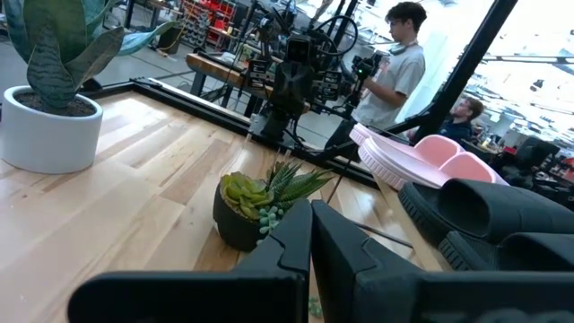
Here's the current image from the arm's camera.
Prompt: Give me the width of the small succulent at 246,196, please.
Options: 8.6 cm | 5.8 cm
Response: 5.8 cm

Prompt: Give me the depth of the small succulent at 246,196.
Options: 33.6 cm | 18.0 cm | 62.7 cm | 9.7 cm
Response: 33.6 cm

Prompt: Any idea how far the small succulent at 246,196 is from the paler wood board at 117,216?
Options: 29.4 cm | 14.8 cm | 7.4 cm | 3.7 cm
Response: 14.8 cm

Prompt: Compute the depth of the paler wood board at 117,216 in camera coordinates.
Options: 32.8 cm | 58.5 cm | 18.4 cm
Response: 32.8 cm

